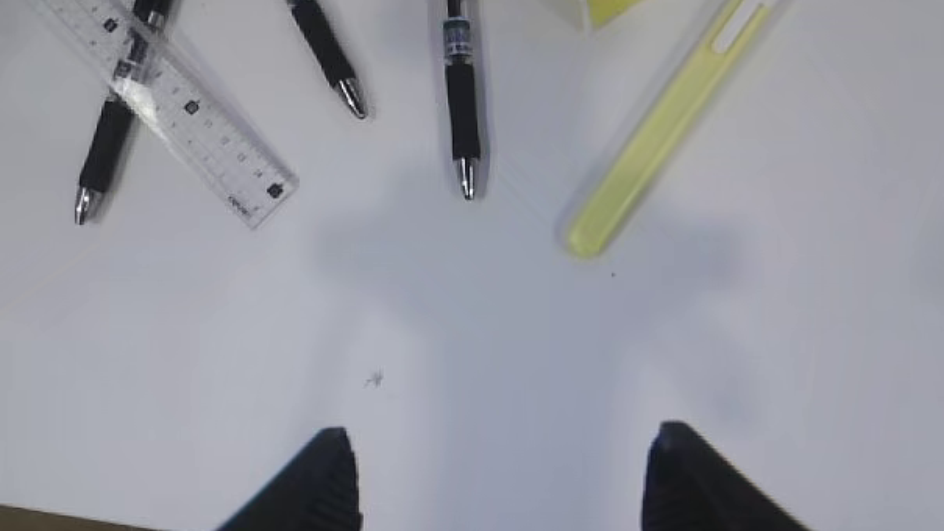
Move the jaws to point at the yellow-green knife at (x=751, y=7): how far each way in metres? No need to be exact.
Right: 0.10 m, up: 0.05 m
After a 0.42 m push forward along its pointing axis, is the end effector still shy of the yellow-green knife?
No
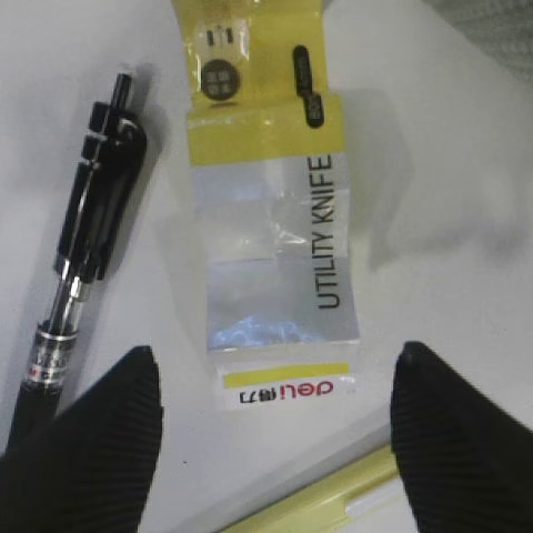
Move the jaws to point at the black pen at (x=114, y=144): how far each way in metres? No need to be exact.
Left: 0.04 m, up: 0.04 m
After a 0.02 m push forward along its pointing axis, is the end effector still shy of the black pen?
Yes
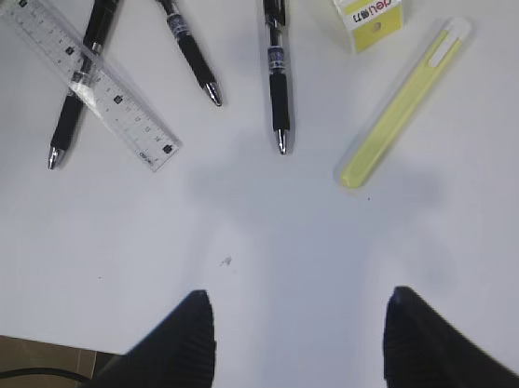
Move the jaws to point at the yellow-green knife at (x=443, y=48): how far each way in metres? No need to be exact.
Right: 0.10 m, up: 0.04 m
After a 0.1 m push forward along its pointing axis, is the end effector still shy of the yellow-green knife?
Yes
